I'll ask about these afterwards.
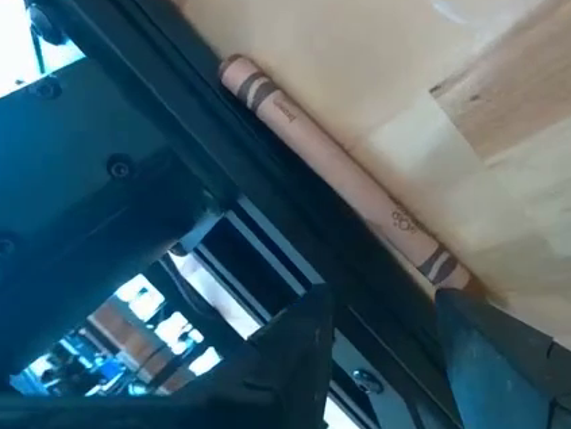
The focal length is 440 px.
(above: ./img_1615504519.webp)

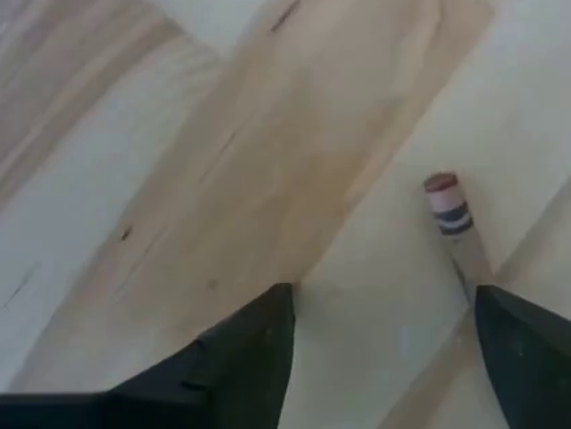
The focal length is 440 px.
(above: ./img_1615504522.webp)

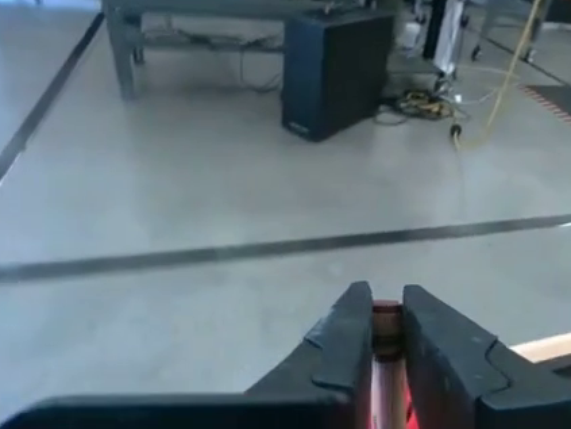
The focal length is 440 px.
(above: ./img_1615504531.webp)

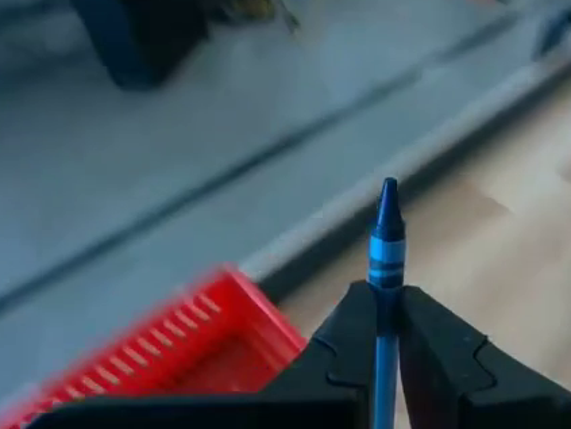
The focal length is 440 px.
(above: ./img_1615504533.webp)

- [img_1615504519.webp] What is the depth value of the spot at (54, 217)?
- 0.093 metres
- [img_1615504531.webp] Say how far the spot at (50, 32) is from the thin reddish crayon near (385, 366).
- 3.999 metres
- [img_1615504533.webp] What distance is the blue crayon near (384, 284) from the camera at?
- 0.099 metres
